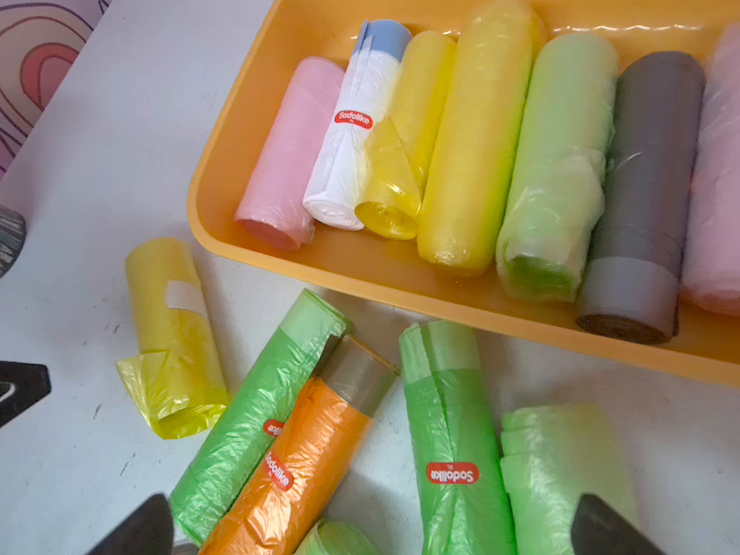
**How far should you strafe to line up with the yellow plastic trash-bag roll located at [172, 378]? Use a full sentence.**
Taken left-right from the claw, the yellow plastic trash-bag roll located at [172, 378] is located 12.9 centimetres left.

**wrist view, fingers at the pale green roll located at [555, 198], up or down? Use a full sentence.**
From the wrist cam's viewpoint, getting the tool on the pale green roll located at [555, 198] means going up.

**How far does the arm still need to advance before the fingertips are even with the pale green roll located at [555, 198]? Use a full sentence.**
Moving straight along its axis, the tool tip reaches the level of the pale green roll located at [555, 198] after 14.7 centimetres.

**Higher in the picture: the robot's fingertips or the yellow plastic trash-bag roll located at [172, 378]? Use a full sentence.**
The yellow plastic trash-bag roll located at [172, 378] is higher in the picture.

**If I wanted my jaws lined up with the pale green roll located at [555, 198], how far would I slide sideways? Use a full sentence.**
To line the gripper up with the pale green roll located at [555, 198], it needs to move 9.3 centimetres right.

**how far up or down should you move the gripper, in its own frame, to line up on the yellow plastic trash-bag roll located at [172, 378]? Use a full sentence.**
The up/down move of the end effector in its own frame that lines it up with the yellow plastic trash-bag roll located at [172, 378] is 8.6 centimetres down.

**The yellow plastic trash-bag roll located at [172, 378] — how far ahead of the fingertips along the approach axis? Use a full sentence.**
In the pointing direction, the distance still to close between the jaws and the yellow plastic trash-bag roll located at [172, 378] is 15.2 centimetres.

